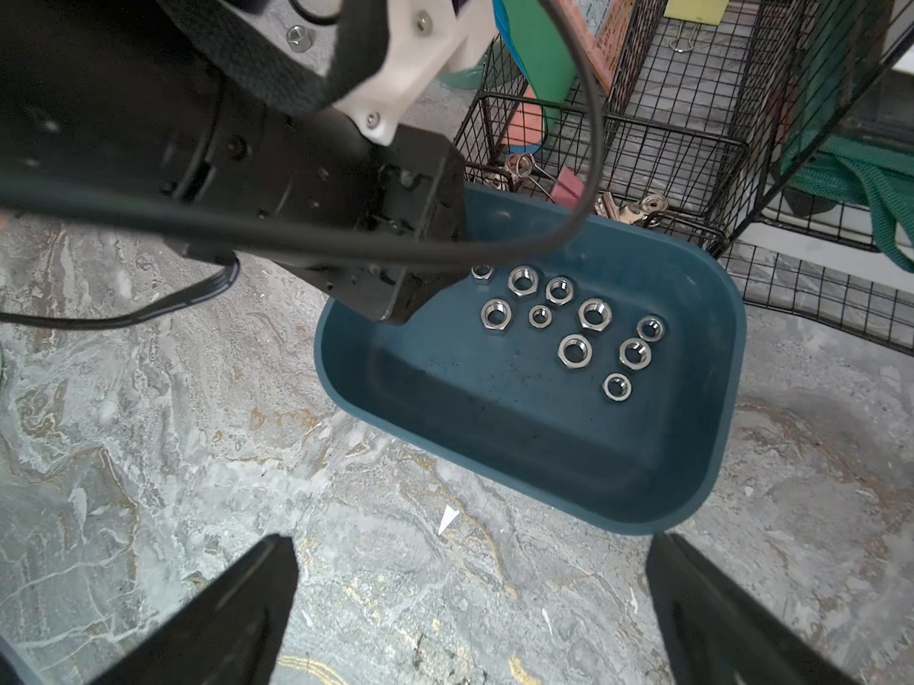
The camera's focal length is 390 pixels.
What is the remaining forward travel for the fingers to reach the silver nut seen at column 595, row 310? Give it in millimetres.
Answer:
211 millimetres.
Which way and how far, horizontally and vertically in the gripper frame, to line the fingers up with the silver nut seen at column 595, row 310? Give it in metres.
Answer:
Right by 0.089 metres, down by 0.030 metres.
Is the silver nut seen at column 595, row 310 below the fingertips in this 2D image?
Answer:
No.
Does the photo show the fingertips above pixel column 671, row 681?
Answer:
Yes.
